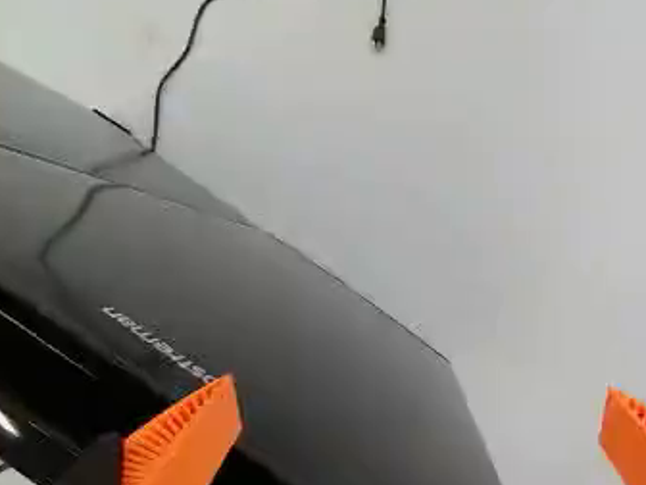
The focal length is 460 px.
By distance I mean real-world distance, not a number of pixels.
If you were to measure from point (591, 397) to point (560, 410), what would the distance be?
72 mm

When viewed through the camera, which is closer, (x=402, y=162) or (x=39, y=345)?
(x=39, y=345)

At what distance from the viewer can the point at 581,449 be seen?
2.750 ft

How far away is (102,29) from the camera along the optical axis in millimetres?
1129

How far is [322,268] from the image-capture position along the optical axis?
96.2 cm

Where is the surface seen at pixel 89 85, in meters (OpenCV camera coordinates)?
(-0.473, -0.319, 1.127)

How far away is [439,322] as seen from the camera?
0.925 m

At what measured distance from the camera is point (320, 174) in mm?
1007

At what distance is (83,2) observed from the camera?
1142mm

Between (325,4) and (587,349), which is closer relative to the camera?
(587,349)

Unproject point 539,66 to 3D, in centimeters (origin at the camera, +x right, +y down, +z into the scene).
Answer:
(44.9, -36.9, 93.5)

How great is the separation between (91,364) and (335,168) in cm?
81.9

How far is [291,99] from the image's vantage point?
40.72 inches

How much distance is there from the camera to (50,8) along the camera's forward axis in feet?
3.794

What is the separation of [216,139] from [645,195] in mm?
909

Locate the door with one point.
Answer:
[254,312]

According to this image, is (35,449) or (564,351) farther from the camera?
(564,351)
